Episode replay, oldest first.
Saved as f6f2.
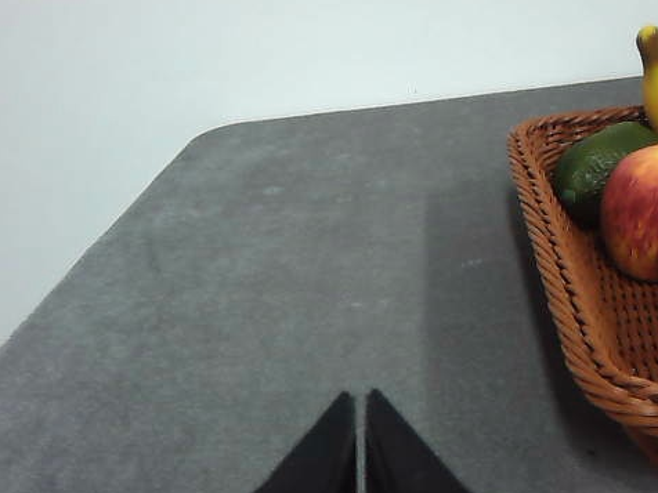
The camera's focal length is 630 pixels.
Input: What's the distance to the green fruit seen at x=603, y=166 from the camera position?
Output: 14.3 in
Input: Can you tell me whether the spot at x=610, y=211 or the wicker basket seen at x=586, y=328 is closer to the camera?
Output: The wicker basket seen at x=586, y=328
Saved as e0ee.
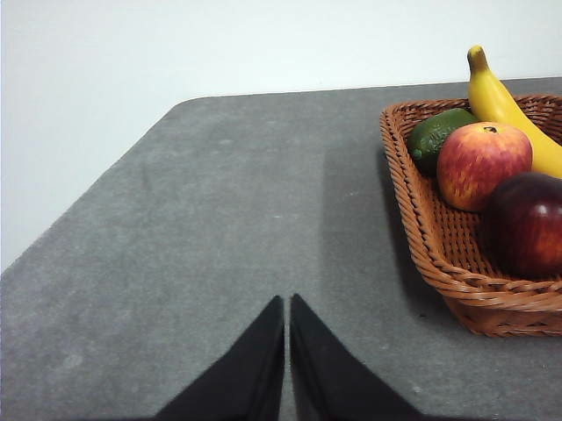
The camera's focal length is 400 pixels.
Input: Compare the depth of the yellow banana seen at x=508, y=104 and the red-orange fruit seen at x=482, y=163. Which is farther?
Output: The yellow banana
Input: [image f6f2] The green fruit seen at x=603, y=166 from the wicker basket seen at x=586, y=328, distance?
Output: 6.4 in
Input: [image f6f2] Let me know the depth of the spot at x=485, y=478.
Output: 10.0 in
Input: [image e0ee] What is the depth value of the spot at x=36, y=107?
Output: 29.8 in
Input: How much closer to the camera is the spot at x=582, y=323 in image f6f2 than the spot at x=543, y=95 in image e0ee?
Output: 6.6 in
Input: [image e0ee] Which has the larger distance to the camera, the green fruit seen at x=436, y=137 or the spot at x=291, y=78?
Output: The spot at x=291, y=78
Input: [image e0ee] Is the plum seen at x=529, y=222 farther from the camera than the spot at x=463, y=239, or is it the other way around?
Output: The spot at x=463, y=239
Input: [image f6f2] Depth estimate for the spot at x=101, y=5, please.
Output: 28.4 in
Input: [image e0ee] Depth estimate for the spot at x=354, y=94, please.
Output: 27.0 in
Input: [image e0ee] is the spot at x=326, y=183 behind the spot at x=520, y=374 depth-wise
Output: Yes
